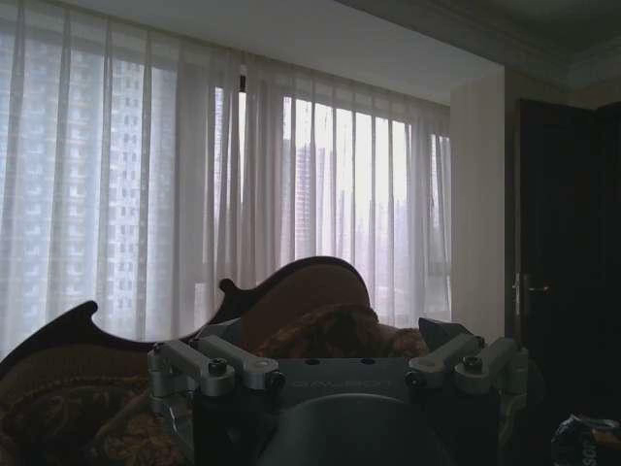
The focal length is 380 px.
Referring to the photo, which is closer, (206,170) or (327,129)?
(206,170)

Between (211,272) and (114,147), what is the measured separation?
33.31 inches

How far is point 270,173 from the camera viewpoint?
2.444 meters

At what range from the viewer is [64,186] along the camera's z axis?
6.152ft

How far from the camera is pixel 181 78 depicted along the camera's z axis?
2.166 m

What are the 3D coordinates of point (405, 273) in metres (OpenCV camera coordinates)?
(0.715, 0.285, 2.948)

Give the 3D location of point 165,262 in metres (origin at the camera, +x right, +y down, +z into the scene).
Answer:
(-0.811, 0.145, 2.099)

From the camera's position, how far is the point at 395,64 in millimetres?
2239

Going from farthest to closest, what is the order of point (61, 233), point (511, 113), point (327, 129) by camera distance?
point (327, 129) > point (511, 113) > point (61, 233)

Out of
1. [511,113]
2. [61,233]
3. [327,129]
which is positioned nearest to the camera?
[61,233]

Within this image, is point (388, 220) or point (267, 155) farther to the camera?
point (388, 220)

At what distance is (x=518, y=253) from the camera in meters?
2.070

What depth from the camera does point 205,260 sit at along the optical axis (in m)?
2.211

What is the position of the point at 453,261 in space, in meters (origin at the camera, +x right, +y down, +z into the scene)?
(0.929, 0.167, 2.508)

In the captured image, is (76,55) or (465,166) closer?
(76,55)

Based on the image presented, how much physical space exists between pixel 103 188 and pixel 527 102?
2319mm

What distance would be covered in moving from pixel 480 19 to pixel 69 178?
2295mm

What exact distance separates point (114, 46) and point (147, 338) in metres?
1.557

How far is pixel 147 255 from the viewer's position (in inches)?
80.91

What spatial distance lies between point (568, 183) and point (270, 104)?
184.9cm

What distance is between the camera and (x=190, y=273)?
216.6 cm

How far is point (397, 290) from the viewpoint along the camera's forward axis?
2.904 metres

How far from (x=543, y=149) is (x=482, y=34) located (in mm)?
722
